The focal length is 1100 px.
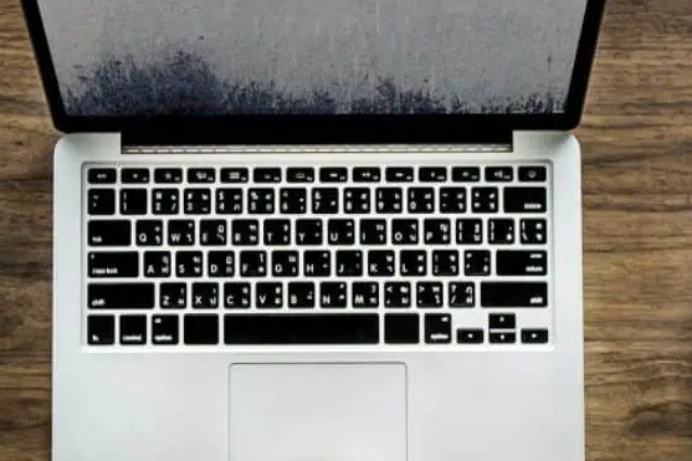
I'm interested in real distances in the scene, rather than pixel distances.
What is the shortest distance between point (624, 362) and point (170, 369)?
14.6 inches

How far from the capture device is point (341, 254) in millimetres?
874

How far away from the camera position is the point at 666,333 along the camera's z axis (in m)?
0.92

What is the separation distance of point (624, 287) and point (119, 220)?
417 mm

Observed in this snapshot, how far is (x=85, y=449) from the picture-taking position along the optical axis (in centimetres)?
87

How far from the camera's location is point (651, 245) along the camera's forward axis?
920 mm

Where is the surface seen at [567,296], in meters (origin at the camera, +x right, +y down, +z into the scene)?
(0.17, 0.05, 0.87)

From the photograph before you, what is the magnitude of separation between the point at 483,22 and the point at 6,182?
415 millimetres

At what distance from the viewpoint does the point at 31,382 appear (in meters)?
0.90

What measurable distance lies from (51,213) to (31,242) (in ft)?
0.10

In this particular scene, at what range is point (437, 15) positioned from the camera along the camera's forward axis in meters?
0.79

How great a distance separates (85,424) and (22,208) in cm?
19

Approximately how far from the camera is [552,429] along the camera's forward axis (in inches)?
34.6

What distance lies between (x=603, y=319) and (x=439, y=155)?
194 millimetres

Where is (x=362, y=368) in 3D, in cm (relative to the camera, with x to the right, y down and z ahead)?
(1, 11, 87)

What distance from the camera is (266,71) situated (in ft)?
2.73

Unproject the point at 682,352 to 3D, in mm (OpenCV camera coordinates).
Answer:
(278, 101, 914)

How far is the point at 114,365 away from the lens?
2.84ft
